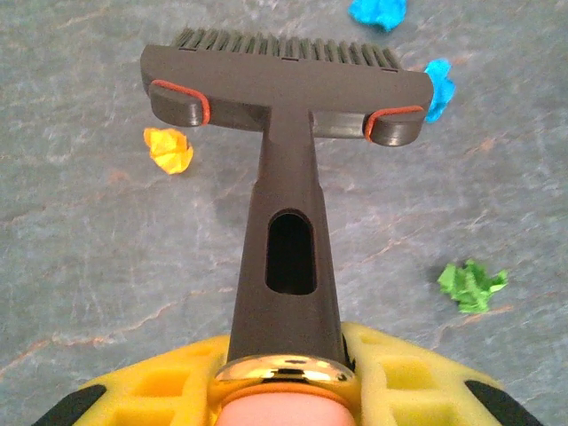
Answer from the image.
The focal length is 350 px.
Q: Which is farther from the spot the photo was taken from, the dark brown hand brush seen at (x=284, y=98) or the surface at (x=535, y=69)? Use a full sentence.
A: Between the surface at (x=535, y=69) and the dark brown hand brush seen at (x=284, y=98), the one that lies farther from the camera is the surface at (x=535, y=69).
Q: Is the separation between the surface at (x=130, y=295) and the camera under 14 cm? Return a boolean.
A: False
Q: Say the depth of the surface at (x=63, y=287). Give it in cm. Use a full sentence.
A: The estimated depth of the surface at (x=63, y=287) from the camera is 31 cm.
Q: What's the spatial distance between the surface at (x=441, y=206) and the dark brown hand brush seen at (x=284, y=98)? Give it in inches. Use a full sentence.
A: Measured in 3D, the distance from the surface at (x=441, y=206) to the dark brown hand brush seen at (x=284, y=98) is 11 in.
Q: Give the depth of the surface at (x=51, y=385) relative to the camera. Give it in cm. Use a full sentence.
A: In this image, the depth of the surface at (x=51, y=385) is roughly 30 cm.
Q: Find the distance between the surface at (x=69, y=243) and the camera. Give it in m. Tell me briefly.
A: The depth of the surface at (x=69, y=243) is 0.32 m.
